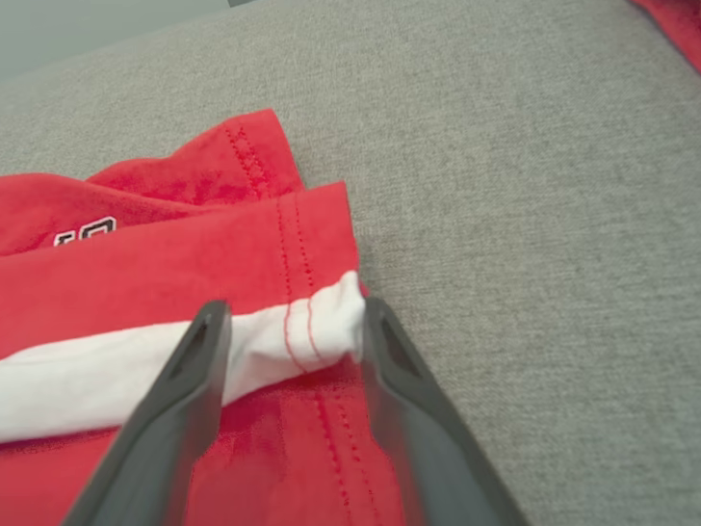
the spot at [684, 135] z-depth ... 158 mm.
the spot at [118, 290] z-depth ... 149 mm.
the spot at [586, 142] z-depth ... 162 mm.
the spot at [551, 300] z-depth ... 132 mm.
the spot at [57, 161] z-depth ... 224 mm.
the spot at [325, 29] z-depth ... 248 mm.
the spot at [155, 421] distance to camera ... 72 mm.
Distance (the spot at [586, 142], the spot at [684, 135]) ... 26 mm.
